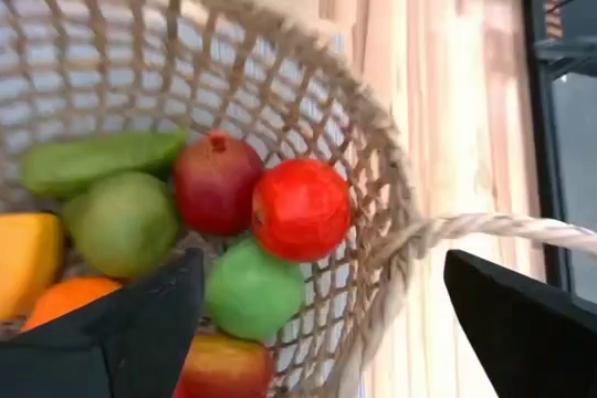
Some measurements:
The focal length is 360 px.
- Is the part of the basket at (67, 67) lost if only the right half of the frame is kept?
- yes
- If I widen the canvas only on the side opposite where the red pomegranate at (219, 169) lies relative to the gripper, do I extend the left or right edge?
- right
